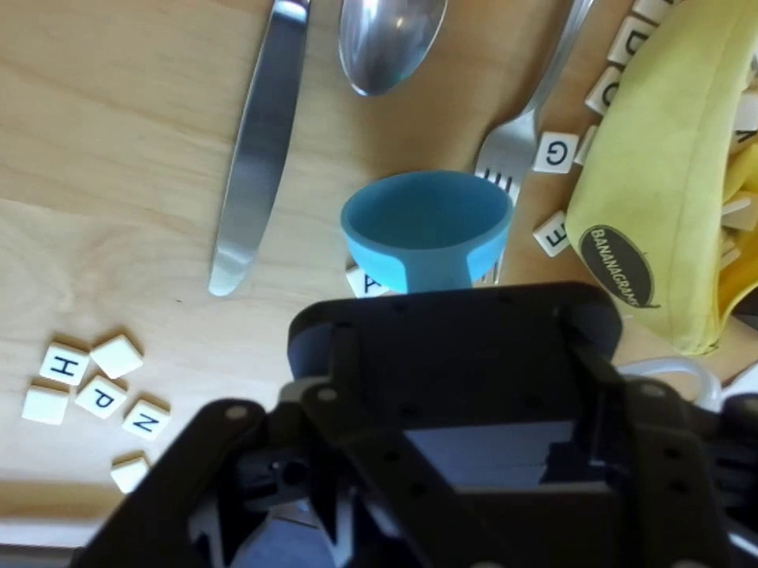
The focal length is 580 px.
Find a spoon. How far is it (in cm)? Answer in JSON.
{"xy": [388, 43], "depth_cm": 22.4}
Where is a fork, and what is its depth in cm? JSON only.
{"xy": [509, 146], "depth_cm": 27.0}
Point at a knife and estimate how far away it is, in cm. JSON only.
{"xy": [261, 158], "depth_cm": 25.3}
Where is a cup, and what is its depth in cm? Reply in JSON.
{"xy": [425, 214], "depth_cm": 22.8}
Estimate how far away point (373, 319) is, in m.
0.159
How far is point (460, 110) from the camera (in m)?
0.262
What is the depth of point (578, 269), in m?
0.313
